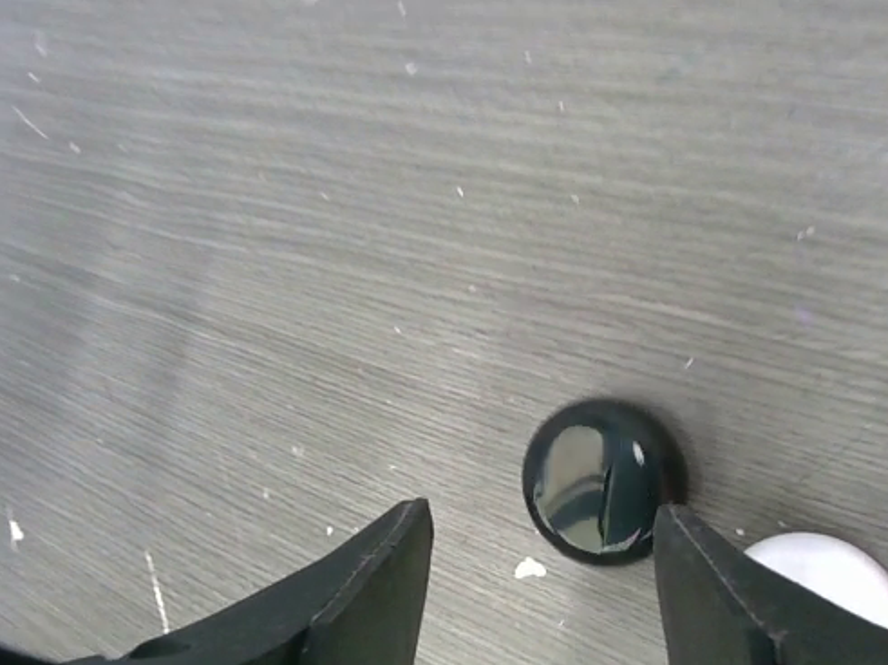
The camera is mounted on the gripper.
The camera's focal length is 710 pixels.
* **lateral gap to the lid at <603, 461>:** Right by 1.6 cm.
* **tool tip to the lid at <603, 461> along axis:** 3.8 cm.
